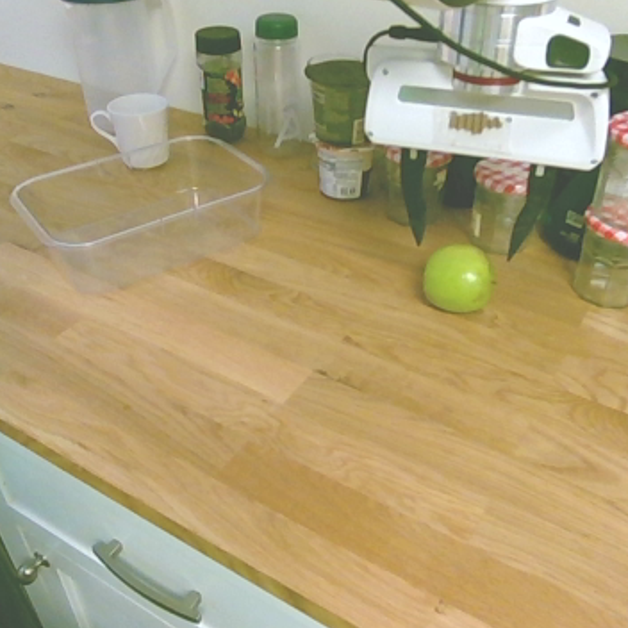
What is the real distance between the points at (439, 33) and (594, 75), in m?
0.121
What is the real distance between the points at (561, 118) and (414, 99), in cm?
11.7
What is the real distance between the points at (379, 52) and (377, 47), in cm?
0.4
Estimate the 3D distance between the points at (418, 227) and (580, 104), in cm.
17.5
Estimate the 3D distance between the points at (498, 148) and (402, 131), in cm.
8.2
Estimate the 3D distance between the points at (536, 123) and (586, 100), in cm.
4.0
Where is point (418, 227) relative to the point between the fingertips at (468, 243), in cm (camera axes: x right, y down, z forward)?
-4.7, -1.5, -0.3
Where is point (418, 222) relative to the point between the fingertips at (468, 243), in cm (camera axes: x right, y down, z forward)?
-4.8, -1.9, -0.6
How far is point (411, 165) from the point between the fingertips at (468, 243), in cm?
9.4
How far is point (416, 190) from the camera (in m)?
0.631
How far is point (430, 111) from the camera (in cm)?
58.0
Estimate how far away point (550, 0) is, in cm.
50.1
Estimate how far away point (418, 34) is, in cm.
56.2
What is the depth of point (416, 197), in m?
0.635
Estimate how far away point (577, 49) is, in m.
0.501
